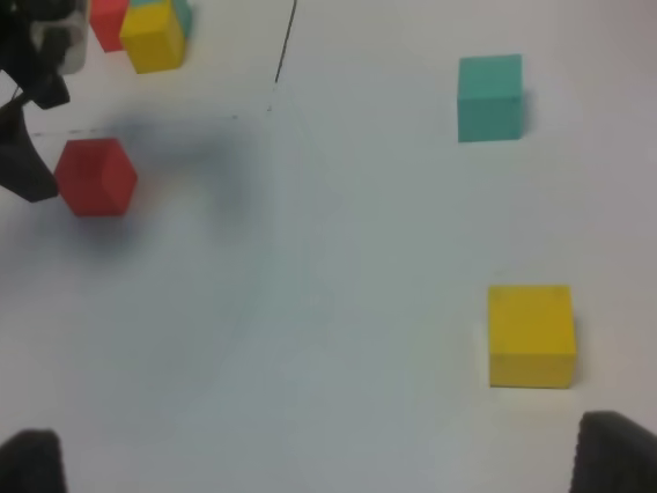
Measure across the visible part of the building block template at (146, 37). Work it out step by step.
Real size ≈ 4.8 cm
Edge pixels: (122, 42), (181, 32)
Size in the image = √((181 - 122)² + (42 - 32)²) = 60 px
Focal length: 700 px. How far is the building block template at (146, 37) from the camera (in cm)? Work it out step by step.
Depth = focal length × real size / size in the image = 700 × 4.8 / 60 = 56.0 cm
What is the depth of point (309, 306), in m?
0.408
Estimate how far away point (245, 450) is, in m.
0.360
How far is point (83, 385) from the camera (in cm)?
39.9
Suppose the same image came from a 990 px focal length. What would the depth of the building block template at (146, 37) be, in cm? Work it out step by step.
Depth = focal length × real size / size in the image = 990 × 4.8 / 60 = 79.2 cm
